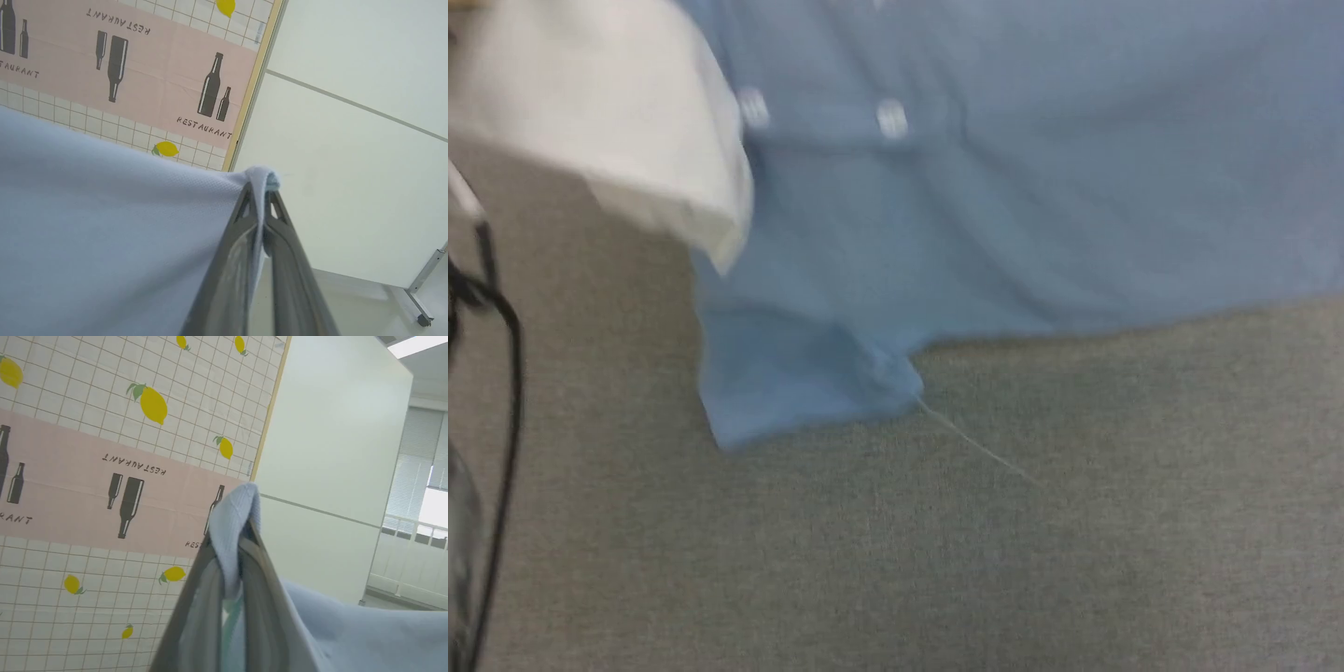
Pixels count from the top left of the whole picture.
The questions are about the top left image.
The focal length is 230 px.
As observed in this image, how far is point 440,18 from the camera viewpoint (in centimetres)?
69.1

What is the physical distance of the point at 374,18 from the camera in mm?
712

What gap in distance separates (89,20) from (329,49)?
2.427ft

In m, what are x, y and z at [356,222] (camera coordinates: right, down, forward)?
(0.614, 0.254, 1.005)

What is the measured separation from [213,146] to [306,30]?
0.50 meters

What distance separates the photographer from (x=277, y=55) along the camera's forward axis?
2.564 ft

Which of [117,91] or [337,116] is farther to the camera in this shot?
[337,116]

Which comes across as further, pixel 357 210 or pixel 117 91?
pixel 357 210

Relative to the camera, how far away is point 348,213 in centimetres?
99.0

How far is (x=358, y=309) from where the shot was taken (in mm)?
1054

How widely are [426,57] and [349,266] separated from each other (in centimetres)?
98.2

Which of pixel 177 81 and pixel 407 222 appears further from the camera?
pixel 407 222

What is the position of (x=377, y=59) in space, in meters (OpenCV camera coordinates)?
(0.548, -0.391, 0.757)

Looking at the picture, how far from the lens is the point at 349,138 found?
34.24 inches

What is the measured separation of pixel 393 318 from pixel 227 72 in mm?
1383

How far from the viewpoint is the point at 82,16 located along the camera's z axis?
2.174 feet

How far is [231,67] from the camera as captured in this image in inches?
26.73

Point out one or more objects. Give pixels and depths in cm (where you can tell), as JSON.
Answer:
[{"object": "white partition", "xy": [374, 163], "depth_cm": 89.8}, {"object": "garment", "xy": [70, 210]}]
